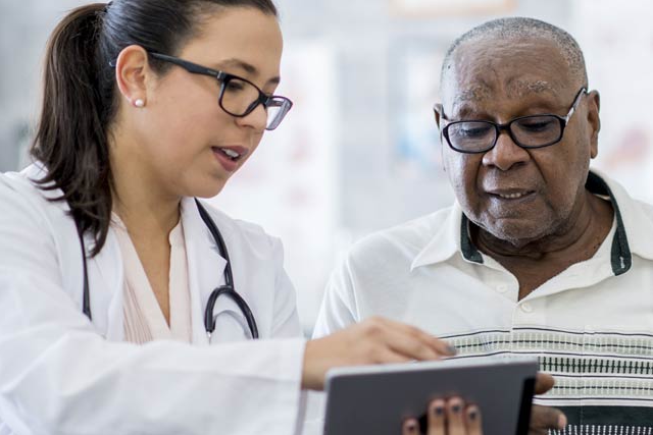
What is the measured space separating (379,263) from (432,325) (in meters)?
0.16

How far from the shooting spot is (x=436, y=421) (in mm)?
1161

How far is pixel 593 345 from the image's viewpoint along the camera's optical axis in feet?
5.55

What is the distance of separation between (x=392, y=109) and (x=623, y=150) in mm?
792

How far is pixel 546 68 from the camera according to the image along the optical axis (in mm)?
1688

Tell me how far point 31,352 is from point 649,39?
104 inches

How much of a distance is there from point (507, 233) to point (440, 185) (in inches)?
71.2

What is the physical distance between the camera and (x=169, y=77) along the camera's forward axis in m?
1.43

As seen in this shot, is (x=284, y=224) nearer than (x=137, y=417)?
No

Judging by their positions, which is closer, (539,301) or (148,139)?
(148,139)

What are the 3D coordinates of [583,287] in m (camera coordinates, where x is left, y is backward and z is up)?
(-0.44, -1.73, -0.12)

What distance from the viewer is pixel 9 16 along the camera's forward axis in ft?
12.5

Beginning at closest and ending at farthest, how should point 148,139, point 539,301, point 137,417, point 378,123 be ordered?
1. point 137,417
2. point 148,139
3. point 539,301
4. point 378,123

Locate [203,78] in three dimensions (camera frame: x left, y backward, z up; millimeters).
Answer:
(172, -1417, 194)

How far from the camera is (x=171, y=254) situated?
1.55 m

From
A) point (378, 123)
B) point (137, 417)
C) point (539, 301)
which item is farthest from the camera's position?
point (378, 123)

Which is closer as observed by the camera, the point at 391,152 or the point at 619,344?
the point at 619,344

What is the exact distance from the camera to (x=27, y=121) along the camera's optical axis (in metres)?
3.83

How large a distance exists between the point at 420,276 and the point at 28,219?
0.74 meters

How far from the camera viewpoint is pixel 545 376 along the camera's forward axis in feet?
4.09

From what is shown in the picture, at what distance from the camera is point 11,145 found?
12.6 feet

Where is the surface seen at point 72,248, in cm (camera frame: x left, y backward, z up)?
(35, -141, -4)

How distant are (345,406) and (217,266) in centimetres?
54
